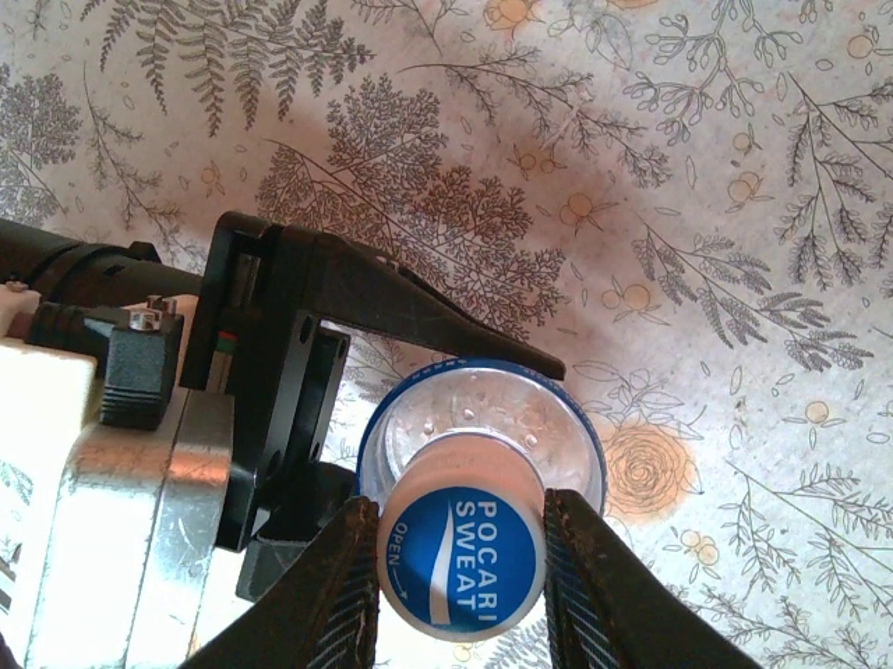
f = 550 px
How far off is the blue label @ [461, 558] from the hand's fingertips? Tell me briefly.
The straight-line distance between the gripper tips and the blue label @ [461, 558] is 8 mm.
